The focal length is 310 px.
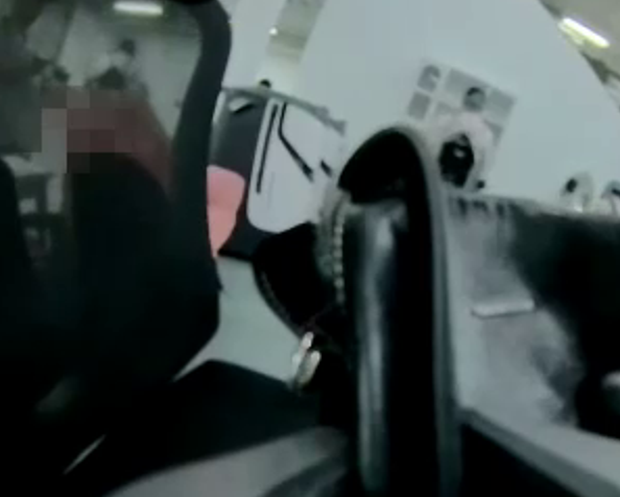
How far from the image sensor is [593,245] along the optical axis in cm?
12.9

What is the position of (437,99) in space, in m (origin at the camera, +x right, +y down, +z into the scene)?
(1.047, -1.366, 2.505)

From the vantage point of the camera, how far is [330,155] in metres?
2.606

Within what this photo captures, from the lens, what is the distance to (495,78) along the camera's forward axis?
235.2cm

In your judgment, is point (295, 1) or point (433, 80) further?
point (295, 1)

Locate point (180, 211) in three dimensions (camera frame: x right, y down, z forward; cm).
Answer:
(-17.7, -4.9, 44.8)

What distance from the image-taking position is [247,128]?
1903 millimetres

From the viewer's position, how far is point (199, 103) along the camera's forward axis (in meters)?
0.447

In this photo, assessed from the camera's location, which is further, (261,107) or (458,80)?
(458,80)

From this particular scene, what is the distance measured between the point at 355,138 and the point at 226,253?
1529mm

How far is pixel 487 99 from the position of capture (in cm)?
239.9

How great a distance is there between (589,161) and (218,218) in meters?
3.427

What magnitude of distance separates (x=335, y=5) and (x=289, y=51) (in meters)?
2.501

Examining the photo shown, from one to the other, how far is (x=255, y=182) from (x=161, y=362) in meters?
1.633

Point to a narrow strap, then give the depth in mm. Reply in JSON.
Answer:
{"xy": [393, 349], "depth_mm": 86}

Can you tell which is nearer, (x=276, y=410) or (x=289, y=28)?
(x=276, y=410)

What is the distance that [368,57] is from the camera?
8.737 ft

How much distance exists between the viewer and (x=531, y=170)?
246.3 cm
